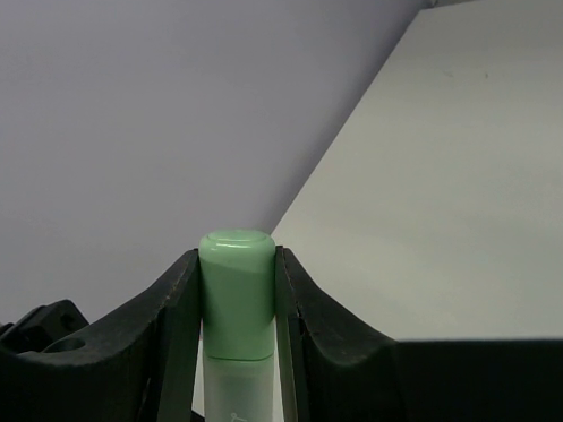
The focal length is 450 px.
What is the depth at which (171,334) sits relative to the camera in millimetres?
87

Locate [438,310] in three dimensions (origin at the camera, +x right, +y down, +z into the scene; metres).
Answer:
(0.140, 0.089, 0.408)

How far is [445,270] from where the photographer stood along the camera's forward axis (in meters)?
0.426

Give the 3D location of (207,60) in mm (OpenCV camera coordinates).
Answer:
(-93, -189, 555)

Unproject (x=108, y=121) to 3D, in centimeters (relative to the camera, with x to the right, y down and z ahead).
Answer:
(-20.3, -10.5, 51.0)

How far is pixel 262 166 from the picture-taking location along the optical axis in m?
0.636

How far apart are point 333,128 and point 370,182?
0.516 feet

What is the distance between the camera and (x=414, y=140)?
550 mm

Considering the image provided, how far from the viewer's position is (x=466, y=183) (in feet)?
1.529

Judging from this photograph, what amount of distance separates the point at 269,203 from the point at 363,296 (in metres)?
0.236

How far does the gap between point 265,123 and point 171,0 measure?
0.198 m

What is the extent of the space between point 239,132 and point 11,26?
288 millimetres

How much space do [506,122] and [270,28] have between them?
311mm

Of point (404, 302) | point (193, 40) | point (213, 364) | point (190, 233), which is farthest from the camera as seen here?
point (190, 233)

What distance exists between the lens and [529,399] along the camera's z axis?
0.107 ft

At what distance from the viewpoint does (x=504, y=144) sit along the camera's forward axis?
462mm

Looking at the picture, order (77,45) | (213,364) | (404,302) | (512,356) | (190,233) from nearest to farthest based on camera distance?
(512,356), (213,364), (404,302), (77,45), (190,233)

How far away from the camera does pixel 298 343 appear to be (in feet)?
0.258

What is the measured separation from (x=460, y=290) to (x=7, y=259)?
1.566 ft

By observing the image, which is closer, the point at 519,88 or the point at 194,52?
the point at 519,88

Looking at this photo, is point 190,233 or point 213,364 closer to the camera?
point 213,364

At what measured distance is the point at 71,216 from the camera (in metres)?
0.515

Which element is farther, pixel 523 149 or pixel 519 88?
pixel 519 88
